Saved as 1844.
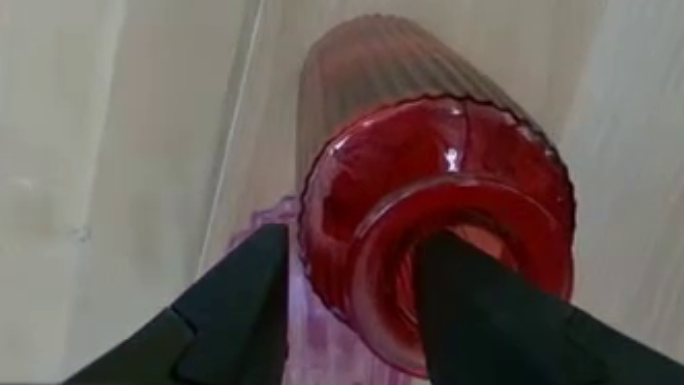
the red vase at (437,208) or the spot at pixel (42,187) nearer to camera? the red vase at (437,208)
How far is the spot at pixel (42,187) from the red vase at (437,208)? I get 22.6 centimeters.
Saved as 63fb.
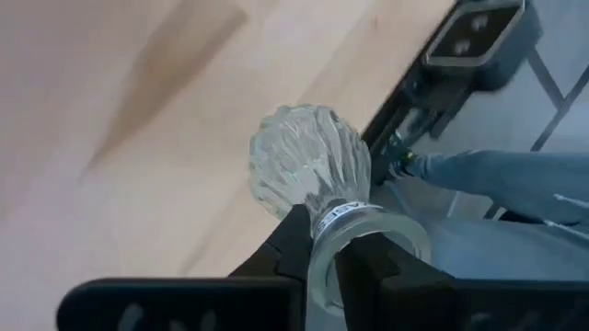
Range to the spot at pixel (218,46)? About 15.7 centimeters from the camera.
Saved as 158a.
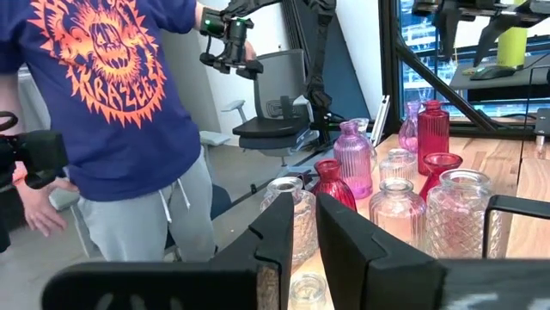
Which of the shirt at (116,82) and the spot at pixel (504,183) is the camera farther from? It's the shirt at (116,82).
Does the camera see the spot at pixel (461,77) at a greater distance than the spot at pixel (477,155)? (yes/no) yes
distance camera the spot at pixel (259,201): The depth is 235.0 centimeters.
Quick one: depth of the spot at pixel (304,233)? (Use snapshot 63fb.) 8.1 centimeters or so.
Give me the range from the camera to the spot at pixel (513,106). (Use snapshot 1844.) 11.5 centimeters from the camera.
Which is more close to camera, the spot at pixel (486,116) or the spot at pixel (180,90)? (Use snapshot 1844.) It's the spot at pixel (486,116).
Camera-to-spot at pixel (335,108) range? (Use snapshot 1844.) Looks like 12.8 centimeters.
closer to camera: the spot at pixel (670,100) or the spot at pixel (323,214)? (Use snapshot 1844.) I'd say the spot at pixel (323,214).
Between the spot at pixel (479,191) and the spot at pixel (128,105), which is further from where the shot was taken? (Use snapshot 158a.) I think the spot at pixel (128,105).
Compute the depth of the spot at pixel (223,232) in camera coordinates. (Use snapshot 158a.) The depth is 201.1 centimeters.
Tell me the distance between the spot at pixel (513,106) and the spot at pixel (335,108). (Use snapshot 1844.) I get 3.3 centimeters.
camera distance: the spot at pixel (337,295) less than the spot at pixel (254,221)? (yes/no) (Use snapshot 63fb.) yes
